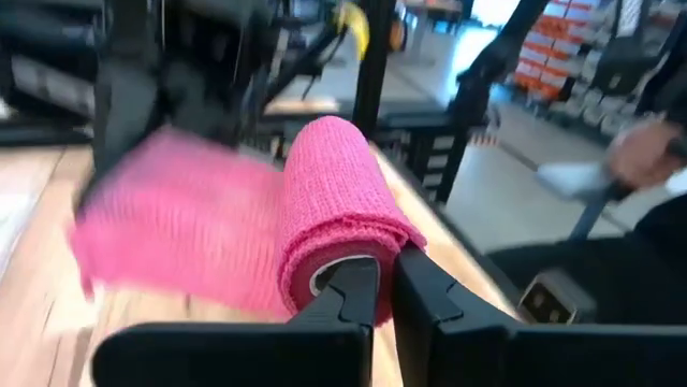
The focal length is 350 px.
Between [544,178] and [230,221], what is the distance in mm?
710

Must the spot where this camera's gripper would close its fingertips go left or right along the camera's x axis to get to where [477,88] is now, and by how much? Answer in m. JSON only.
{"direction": "right", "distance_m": 0.238}

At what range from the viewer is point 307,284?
0.093 m

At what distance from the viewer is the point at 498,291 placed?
356mm

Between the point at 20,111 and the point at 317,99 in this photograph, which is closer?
the point at 20,111

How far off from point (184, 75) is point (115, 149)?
56 millimetres

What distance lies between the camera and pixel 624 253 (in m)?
0.646

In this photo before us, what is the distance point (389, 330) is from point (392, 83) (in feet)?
12.131

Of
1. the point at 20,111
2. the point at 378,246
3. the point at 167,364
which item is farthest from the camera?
the point at 20,111

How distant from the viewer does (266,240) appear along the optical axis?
4.87 inches

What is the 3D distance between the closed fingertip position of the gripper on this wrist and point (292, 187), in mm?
37

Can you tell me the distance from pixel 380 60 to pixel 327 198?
0.518 meters

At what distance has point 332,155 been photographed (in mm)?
125

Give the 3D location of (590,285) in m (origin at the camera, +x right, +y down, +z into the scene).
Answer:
(0.420, 0.152, 0.592)

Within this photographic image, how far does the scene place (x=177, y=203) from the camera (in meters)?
0.126

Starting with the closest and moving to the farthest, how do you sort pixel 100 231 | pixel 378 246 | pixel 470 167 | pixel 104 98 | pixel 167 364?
pixel 167 364 → pixel 378 246 → pixel 100 231 → pixel 104 98 → pixel 470 167

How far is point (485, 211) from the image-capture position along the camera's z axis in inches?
77.45

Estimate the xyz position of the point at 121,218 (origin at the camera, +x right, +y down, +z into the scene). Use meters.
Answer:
(-0.079, 0.008, 0.122)

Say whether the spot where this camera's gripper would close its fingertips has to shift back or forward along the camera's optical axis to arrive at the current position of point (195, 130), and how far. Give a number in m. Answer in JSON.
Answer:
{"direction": "forward", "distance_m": 0.080}

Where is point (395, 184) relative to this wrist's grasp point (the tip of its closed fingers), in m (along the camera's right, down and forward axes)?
(0.061, -0.037, 0.398)

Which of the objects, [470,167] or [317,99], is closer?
[317,99]

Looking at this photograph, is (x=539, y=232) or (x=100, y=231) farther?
(x=539, y=232)

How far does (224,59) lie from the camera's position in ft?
0.632

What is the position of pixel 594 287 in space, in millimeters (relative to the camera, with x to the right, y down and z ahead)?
(423, 155, 588)

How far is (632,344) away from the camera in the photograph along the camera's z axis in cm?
3.5

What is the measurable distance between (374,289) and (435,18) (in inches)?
191.67

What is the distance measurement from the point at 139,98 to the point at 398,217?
0.501 ft
